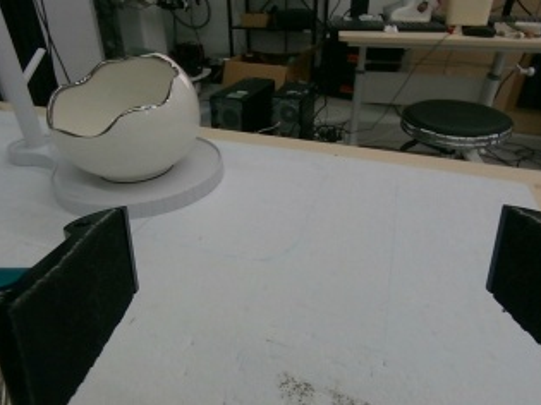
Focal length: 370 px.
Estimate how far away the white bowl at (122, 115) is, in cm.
30.6
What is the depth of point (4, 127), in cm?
51.0
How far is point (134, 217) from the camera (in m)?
0.321
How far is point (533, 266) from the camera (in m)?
0.080
